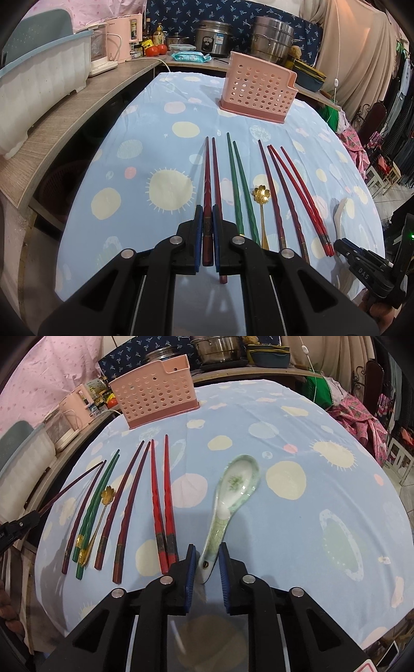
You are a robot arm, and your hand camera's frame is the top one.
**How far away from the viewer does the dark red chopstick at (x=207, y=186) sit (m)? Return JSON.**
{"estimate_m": 0.222}

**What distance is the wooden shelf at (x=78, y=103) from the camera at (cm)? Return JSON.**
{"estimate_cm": 26.1}

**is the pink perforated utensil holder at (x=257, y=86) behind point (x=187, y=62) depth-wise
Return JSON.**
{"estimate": false}

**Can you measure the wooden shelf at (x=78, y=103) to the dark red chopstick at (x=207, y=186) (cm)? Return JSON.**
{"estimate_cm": 35.7}

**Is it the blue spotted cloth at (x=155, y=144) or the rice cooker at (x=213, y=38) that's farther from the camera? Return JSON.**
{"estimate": "rice cooker"}

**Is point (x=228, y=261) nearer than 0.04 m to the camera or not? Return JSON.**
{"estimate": false}

